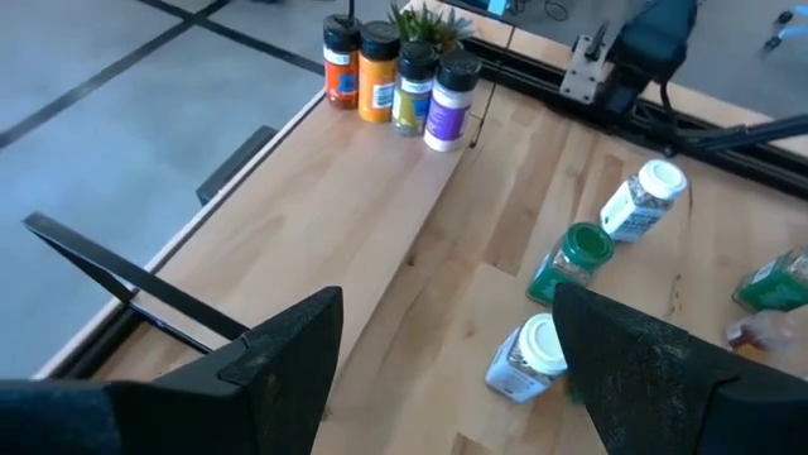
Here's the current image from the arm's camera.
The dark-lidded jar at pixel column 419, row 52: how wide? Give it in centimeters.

4.1 cm, roughly.

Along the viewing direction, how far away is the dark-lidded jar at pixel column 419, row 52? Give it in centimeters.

Maybe 43.5 cm.

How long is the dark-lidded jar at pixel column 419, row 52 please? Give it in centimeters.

About 10.7 cm, I think.

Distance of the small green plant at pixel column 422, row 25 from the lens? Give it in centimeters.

Looks like 55.3 cm.

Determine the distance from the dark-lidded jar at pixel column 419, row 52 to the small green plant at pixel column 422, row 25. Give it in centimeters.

The distance is about 14.7 cm.

